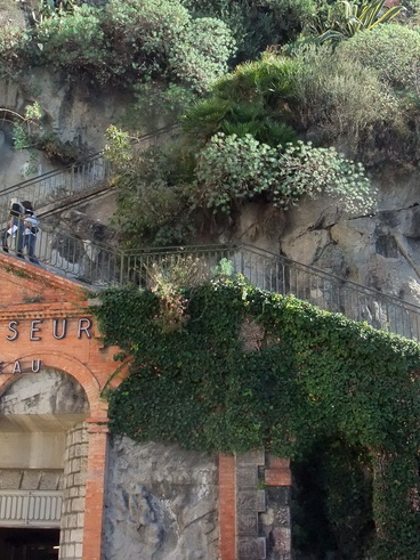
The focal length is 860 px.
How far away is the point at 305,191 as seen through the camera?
16733 millimetres

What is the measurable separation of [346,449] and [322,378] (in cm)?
130

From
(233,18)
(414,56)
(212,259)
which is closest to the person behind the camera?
(212,259)

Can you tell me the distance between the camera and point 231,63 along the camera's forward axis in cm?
2304

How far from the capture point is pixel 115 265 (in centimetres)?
1704

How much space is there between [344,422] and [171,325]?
3200 millimetres

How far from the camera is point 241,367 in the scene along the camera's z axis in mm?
14266

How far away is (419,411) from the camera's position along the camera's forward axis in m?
13.5

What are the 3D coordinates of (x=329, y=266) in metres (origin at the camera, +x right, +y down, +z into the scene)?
(2.34, -0.28, 16.94)

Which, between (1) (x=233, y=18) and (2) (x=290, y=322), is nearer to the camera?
(2) (x=290, y=322)

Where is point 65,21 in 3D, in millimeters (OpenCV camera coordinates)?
(-3744, -6696, 21590)

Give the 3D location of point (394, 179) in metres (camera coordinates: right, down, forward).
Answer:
(4.01, -2.19, 18.60)

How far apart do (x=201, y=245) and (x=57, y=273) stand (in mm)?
2708

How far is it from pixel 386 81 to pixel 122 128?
647cm

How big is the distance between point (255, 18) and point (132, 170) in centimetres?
849

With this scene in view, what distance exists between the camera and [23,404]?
1564 centimetres

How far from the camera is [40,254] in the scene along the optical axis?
17621 mm

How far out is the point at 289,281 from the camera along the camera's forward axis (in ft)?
52.2

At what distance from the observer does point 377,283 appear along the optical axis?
1685cm

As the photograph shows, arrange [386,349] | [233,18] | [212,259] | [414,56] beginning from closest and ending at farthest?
[386,349]
[212,259]
[414,56]
[233,18]

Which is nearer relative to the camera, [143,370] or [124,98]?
[143,370]

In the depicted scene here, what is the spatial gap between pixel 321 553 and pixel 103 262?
22.0 ft

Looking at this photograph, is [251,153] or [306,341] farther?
[251,153]
